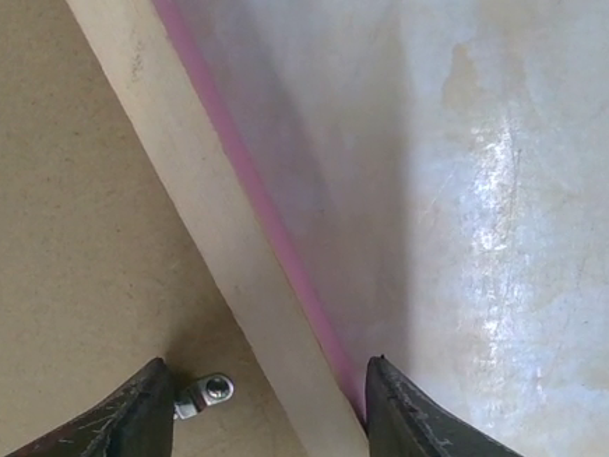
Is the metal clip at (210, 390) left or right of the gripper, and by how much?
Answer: left: 1.6 centimetres
